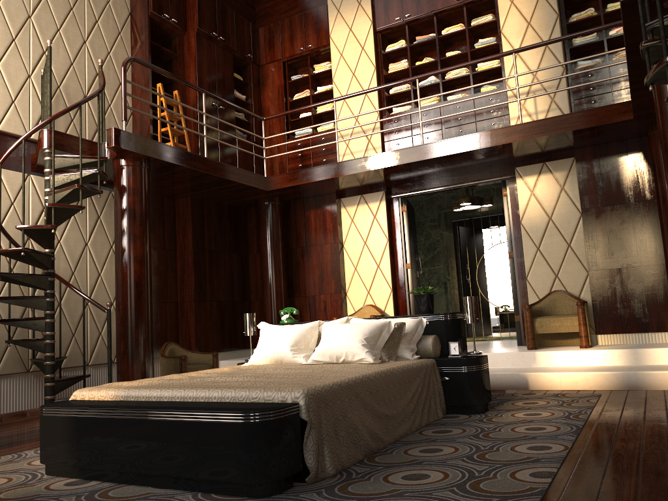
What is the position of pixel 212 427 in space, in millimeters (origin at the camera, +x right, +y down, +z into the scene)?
(-474, 690, 2254)

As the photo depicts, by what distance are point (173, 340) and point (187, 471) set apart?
4430 millimetres

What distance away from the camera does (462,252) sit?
27.1 feet

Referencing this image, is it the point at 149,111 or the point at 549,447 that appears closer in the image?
the point at 549,447

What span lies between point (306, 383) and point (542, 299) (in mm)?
3851

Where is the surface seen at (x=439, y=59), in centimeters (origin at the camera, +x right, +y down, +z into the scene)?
(123, -222, 673)

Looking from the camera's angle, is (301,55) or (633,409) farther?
(301,55)

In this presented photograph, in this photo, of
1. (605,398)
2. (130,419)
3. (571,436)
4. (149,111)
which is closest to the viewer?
(130,419)

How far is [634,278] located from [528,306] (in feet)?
3.31

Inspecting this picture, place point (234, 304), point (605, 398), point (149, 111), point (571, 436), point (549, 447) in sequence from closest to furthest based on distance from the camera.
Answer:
point (549, 447) → point (571, 436) → point (605, 398) → point (149, 111) → point (234, 304)

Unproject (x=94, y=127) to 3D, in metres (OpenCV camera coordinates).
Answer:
(-2.46, -1.26, 5.93)

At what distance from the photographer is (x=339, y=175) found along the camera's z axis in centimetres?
626

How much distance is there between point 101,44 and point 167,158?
5.97ft

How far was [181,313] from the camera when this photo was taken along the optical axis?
21.8ft

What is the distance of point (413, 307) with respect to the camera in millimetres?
6702

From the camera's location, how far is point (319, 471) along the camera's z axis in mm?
2353

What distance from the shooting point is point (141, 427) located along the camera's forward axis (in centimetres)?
243

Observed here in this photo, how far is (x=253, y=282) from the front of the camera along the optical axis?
7.50 metres

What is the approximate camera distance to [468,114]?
6.45 metres

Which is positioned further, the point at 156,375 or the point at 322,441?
the point at 156,375

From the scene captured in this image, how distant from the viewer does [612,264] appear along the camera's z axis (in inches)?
216

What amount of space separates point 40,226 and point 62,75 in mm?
2094

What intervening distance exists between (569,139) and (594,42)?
1.31 metres
